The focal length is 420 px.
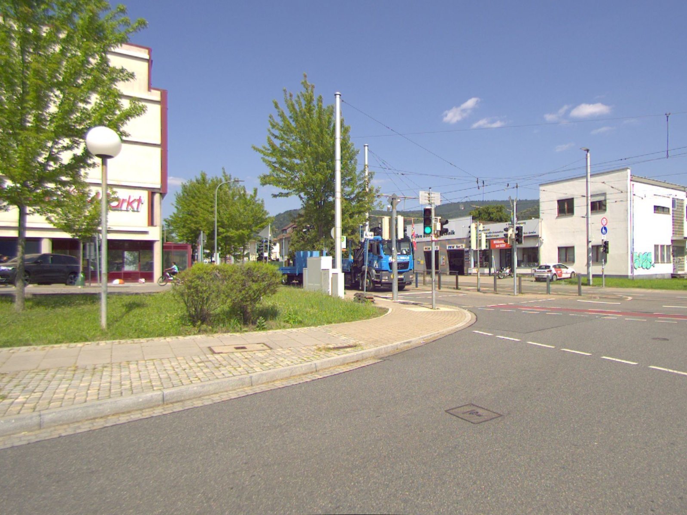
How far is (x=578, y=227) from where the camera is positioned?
3698 centimetres

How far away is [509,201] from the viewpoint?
20123mm

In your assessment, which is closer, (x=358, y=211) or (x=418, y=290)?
(x=418, y=290)

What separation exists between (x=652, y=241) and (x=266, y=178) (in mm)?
34004

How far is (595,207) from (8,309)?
39653 millimetres

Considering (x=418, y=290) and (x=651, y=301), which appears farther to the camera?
(x=418, y=290)

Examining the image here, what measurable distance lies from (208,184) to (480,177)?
34007 mm

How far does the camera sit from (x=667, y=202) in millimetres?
39513

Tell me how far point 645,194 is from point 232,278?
130 ft

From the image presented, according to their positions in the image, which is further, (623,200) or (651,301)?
(623,200)

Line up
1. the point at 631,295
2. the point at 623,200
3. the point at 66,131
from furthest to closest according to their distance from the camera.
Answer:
the point at 623,200 > the point at 631,295 > the point at 66,131

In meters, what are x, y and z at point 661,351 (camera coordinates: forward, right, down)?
(7.00, 5.44, 1.55)

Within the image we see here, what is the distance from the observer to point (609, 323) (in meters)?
10.3

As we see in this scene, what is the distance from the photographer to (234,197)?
42541mm

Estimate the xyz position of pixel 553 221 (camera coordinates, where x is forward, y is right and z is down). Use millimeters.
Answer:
(39158, 19800, -3284)

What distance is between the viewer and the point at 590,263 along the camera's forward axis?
3598cm

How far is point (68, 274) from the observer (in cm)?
2393

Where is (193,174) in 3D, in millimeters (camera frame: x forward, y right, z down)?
(52443, -18196, -9695)

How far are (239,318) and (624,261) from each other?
35.3 m

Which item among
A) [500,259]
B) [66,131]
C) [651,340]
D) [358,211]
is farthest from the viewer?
[500,259]

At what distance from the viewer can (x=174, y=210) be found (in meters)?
48.5

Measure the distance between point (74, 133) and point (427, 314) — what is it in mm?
9155

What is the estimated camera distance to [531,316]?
11.5 metres
